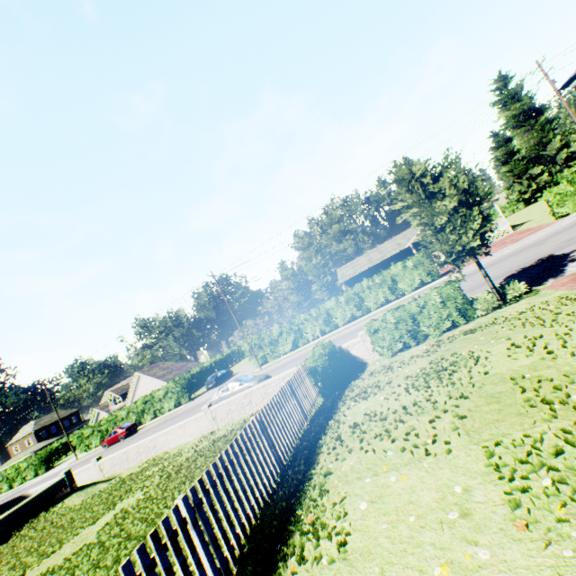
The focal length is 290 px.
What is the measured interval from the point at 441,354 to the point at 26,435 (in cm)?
9039

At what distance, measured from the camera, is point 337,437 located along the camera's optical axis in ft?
19.4

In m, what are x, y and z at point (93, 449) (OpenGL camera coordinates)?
(-28.12, -23.31, -41.56)

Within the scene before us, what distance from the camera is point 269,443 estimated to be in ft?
19.9

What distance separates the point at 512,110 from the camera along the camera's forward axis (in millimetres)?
64250

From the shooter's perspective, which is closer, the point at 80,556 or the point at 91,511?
the point at 80,556

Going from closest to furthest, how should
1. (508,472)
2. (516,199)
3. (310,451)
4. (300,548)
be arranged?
1. (508,472)
2. (300,548)
3. (310,451)
4. (516,199)

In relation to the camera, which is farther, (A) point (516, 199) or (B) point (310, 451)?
(A) point (516, 199)

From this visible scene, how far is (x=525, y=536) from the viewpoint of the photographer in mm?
2461

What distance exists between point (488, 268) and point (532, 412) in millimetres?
20137

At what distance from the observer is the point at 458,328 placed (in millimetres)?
11617

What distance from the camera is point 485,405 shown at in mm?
4520

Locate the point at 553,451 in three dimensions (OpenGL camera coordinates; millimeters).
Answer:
(2777, -1712, -3018)

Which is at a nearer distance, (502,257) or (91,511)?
(91,511)

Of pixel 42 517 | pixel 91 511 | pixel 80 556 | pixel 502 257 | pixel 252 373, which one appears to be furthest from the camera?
pixel 252 373

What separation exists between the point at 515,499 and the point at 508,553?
544 millimetres

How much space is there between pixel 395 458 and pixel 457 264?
9.29 metres

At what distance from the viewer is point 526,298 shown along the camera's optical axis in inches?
436

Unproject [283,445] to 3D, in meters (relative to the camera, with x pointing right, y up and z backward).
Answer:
(-0.11, -3.56, -6.49)

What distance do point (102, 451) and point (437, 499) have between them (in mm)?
43503

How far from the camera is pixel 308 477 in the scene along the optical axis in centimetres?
507

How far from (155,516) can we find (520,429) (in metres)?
8.14

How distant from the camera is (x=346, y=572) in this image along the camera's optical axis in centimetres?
302
